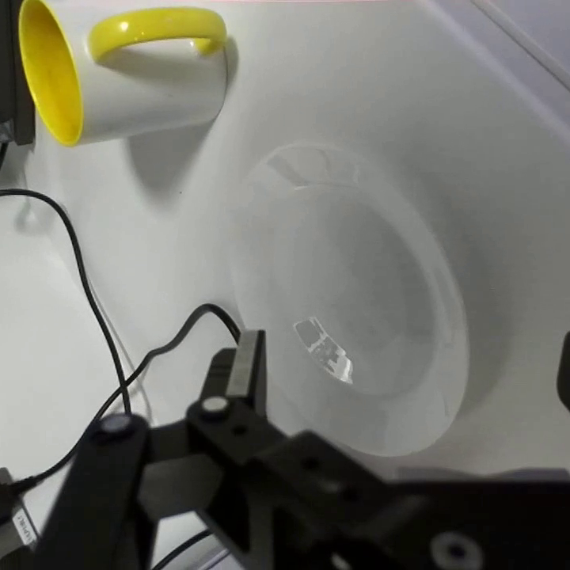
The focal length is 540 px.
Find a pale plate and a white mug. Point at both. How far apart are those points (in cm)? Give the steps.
Pale plate: pixel (351, 276), depth ~ 31.2 cm
White mug: pixel (161, 91), depth ~ 31.6 cm
Offset across the image ~ 15.4 cm
Depth offset = 31.6 - 31.2 = 0.4 cm
Straight-line distance = sqrt(offset across the image**2 + depth offset**2) = sqrt(15.4**2 + 0.4**2) = 15.4 cm
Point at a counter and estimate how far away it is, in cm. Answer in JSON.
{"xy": [542, 262], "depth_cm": 22.7}
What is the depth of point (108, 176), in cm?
53.0
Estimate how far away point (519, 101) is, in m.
0.213
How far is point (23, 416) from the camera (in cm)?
61.5
